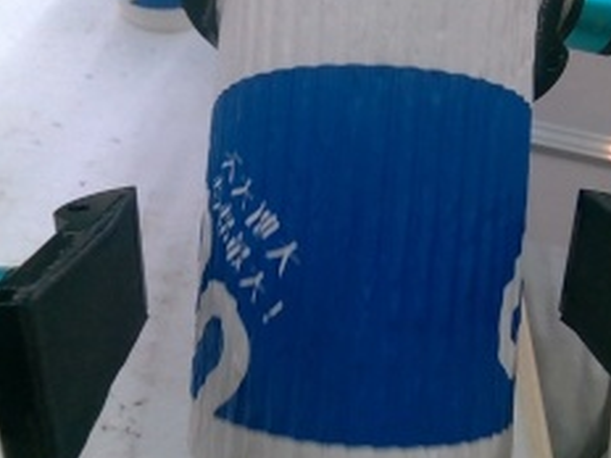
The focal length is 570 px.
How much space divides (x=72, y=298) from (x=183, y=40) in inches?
11.82

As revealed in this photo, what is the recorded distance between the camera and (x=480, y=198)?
0.267 ft

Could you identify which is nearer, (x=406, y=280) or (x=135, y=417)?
(x=406, y=280)

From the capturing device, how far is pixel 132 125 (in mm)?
297

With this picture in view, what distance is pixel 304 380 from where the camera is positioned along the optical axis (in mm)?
79

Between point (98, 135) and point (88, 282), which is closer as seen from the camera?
point (88, 282)

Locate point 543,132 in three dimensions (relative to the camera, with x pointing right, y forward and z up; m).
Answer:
(0.578, 1.381, 0.234)

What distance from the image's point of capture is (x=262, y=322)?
0.082 m

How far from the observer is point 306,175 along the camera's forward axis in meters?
0.079

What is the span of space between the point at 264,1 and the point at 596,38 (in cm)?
7.4

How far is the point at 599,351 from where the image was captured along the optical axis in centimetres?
9.7

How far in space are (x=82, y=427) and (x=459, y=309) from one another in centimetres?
5.6

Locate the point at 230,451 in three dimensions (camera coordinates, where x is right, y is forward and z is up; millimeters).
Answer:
(-11, 85, -33)

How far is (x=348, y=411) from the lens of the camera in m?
0.078

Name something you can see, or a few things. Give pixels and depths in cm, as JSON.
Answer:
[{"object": "ribbed wall", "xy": [364, 256], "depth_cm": 7.7}]

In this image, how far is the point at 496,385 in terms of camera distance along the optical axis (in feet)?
0.281

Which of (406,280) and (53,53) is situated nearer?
(406,280)

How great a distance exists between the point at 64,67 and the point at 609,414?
364 mm
